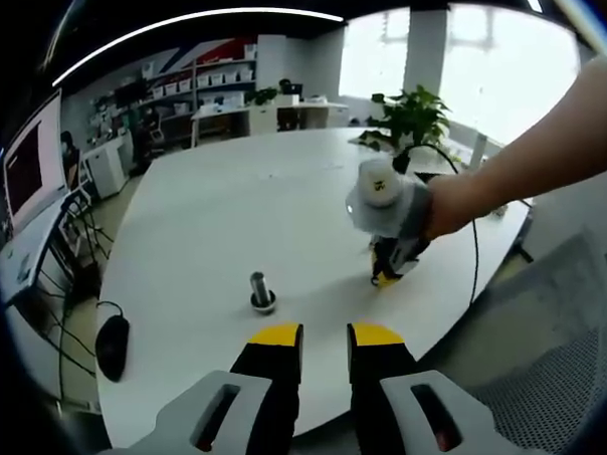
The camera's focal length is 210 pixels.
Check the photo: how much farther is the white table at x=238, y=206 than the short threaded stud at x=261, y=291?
About 239 millimetres
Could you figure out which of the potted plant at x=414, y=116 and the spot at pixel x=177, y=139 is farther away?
The spot at pixel x=177, y=139
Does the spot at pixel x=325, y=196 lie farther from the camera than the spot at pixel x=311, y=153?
No
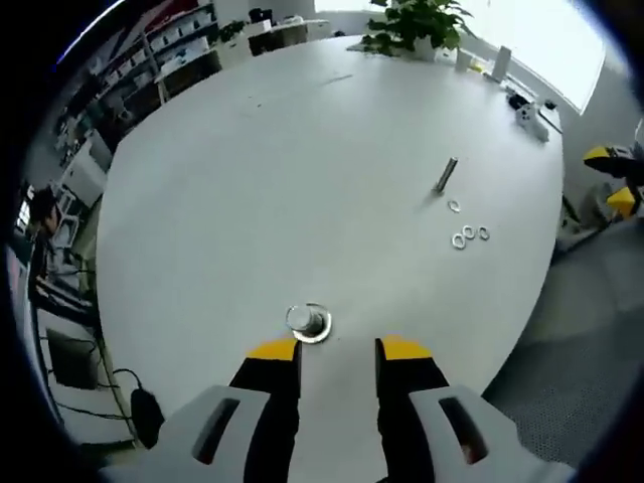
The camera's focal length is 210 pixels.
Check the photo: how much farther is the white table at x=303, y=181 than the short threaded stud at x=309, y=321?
About 127 millimetres
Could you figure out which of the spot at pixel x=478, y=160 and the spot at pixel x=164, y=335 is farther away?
The spot at pixel x=478, y=160
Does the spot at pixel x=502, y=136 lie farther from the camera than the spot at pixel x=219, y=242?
Yes
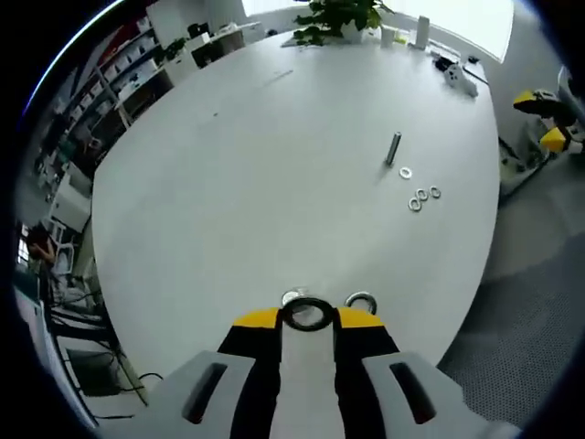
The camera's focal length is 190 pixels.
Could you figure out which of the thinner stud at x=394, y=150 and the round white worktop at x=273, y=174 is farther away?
The round white worktop
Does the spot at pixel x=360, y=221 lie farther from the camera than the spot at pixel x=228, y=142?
No
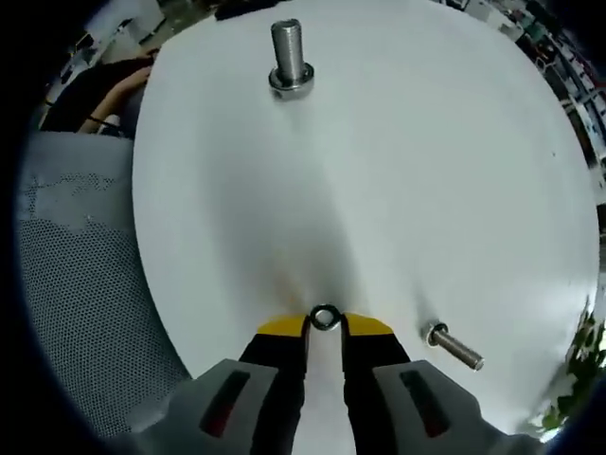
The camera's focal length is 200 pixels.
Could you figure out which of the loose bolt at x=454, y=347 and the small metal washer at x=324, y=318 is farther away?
The small metal washer
